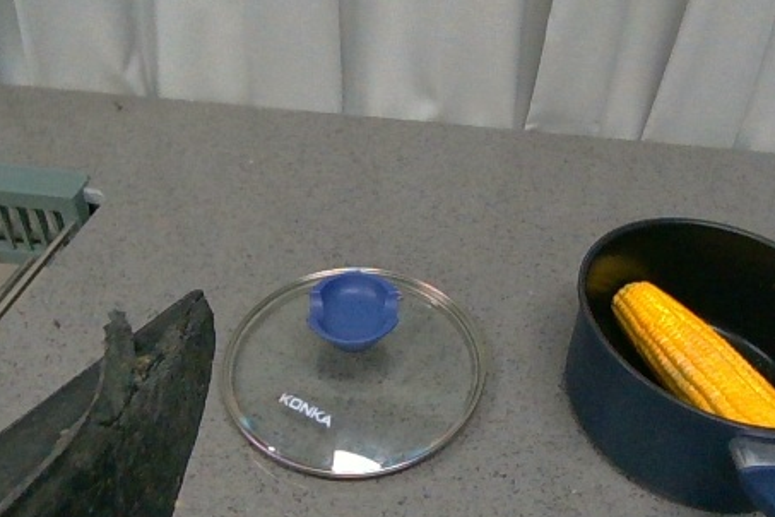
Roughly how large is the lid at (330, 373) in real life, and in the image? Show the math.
Actual span ≈ 16.9 cm
Endpoints: (223, 373), (485, 373)
Span in the image = 485 − 223 = 262 px
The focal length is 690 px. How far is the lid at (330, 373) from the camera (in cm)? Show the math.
Distance from the camera = focal length × actual span / span in the image = 690 × 16.9 / 262 = 44.5 cm
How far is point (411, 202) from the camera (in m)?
0.612
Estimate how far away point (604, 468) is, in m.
0.399
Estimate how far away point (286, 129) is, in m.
0.704
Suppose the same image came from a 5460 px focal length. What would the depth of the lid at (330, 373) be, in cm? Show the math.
Distance from the camera = focal length × actual span / span in the image = 5460 × 16.9 / 262 = 352.2 cm
